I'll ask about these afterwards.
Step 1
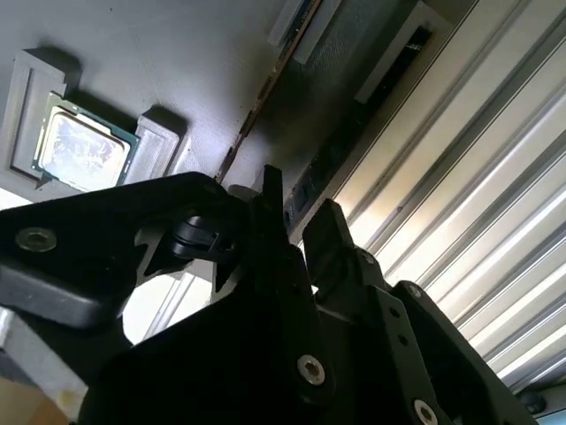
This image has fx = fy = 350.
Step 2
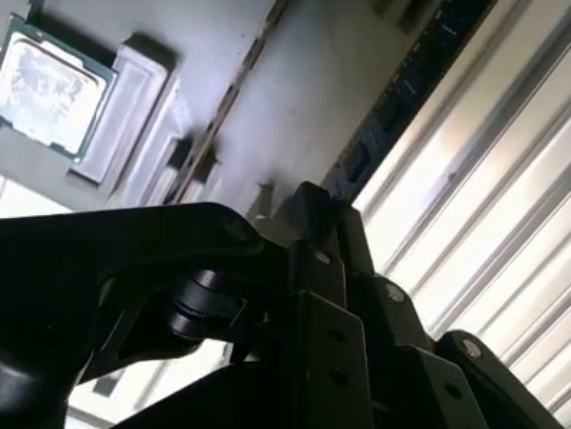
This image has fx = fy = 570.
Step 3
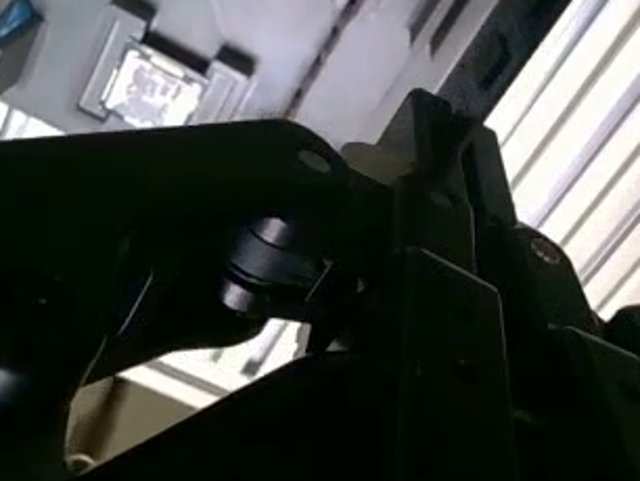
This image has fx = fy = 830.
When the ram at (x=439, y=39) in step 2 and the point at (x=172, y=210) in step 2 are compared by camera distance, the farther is the ram at (x=439, y=39) in step 2.
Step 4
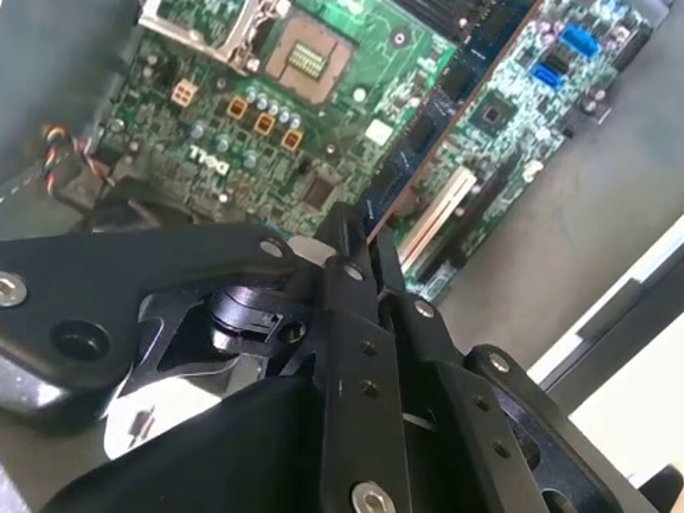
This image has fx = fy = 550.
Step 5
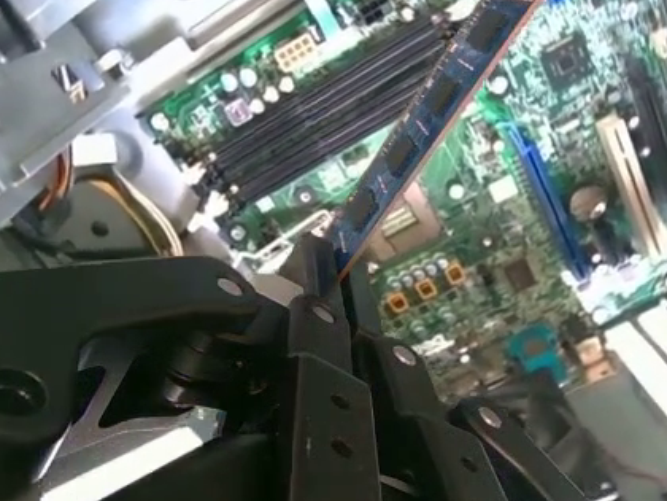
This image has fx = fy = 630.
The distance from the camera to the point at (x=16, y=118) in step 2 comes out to 19.8 cm.
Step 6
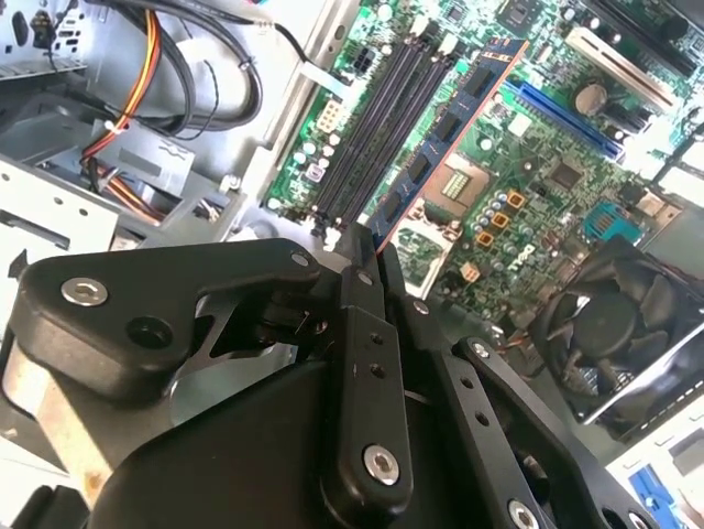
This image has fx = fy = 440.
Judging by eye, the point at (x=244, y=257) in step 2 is 10.5 cm from the camera.
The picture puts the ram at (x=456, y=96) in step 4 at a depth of 14.4 cm.
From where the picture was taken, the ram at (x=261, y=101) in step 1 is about 14.4 cm away.
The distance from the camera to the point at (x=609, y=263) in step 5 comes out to 36.2 cm.
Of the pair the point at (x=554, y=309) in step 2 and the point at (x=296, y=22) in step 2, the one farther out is the point at (x=554, y=309) in step 2.
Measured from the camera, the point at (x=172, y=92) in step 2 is 20.3 cm away.
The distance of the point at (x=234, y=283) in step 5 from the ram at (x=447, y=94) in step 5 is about 6.9 cm.
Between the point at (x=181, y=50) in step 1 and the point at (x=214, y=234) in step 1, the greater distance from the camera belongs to the point at (x=181, y=50) in step 1.
